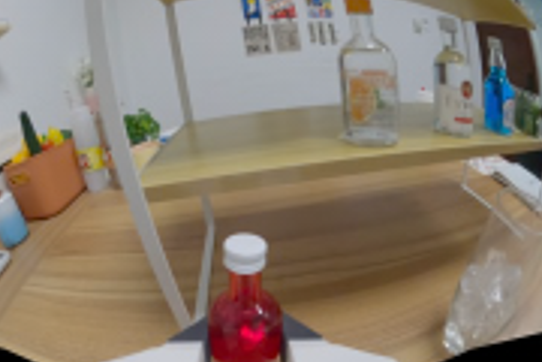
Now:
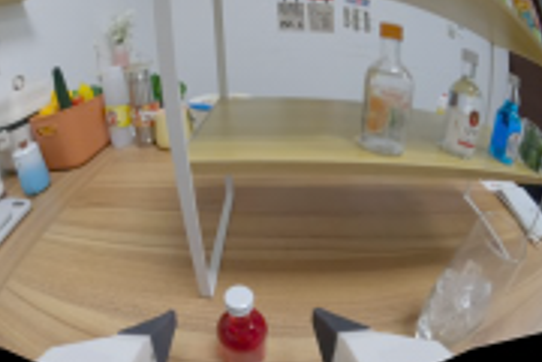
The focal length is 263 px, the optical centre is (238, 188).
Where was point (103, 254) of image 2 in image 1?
[82, 305]
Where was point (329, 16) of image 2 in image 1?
[295, 34]
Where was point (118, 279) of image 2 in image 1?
[99, 330]
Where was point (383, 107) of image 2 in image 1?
[366, 89]
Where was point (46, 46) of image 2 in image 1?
[17, 93]
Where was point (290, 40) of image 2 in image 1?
[258, 64]
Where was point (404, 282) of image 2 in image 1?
[419, 289]
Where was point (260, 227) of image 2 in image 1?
hidden
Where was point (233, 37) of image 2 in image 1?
[202, 69]
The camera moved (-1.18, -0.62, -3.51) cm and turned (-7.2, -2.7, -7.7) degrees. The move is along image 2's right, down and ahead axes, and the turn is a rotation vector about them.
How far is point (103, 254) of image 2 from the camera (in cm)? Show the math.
Match in image 1: (82, 305)
Lens distortion: too large to triangulate
Depth ≈ 31.7 cm
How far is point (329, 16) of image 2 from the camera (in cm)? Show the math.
Match in image 1: (295, 34)
Lens distortion: too large to triangulate
Depth ≈ 150.4 cm
